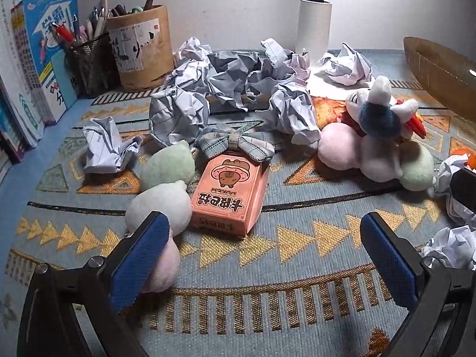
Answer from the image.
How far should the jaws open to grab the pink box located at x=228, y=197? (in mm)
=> 48 mm
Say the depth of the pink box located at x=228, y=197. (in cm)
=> 15.0 cm
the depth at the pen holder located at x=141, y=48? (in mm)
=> 265 mm
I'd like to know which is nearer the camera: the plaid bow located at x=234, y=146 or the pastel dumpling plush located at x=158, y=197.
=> the pastel dumpling plush
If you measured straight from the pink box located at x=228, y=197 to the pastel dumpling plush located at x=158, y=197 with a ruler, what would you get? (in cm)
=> 4.7 cm
